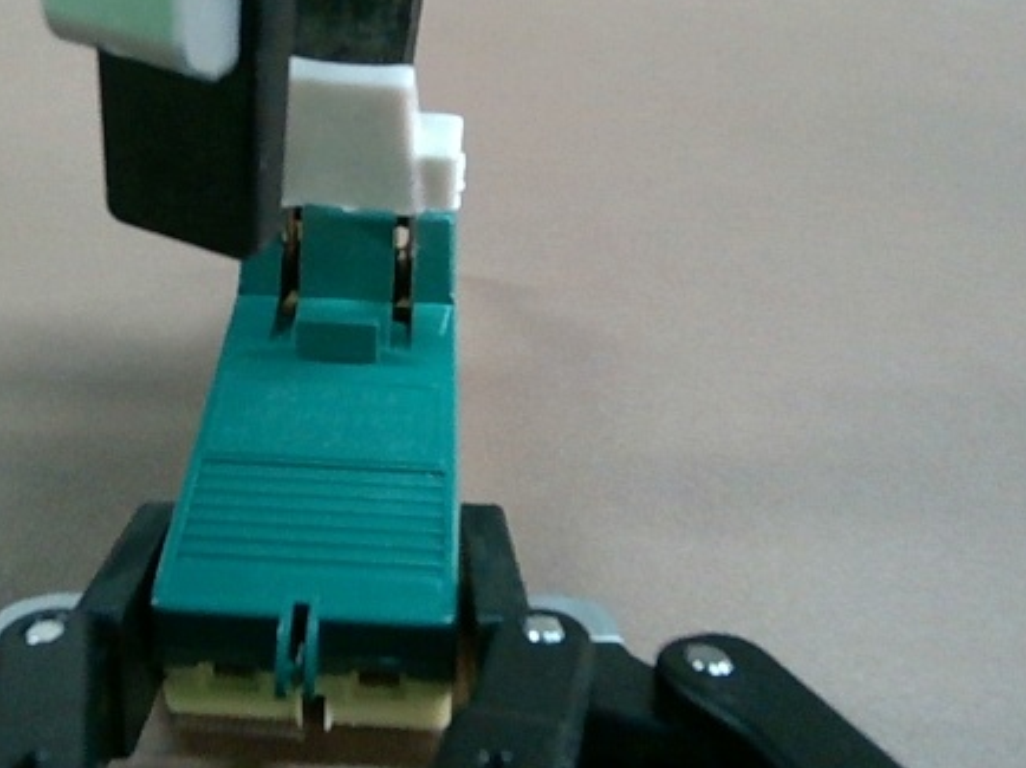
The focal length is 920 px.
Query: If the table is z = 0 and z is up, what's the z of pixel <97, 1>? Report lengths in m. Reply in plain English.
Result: Its height is 0.107 m.
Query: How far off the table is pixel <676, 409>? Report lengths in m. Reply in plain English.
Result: It's 0.000 m up.
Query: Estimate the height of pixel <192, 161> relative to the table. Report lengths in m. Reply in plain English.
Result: Its height is 0.081 m.
